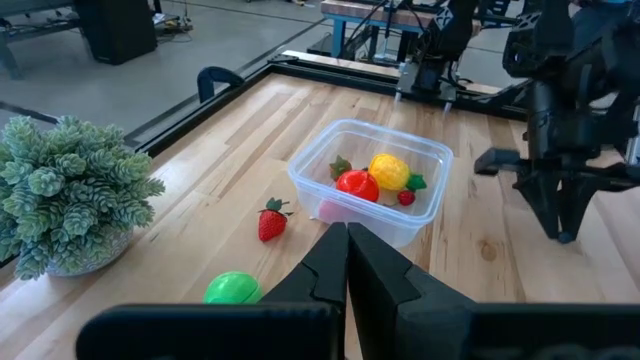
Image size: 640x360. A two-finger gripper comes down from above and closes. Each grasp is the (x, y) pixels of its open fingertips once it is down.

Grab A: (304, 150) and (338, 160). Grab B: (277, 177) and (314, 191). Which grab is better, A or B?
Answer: A

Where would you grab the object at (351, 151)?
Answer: [[418, 196], [452, 206]]

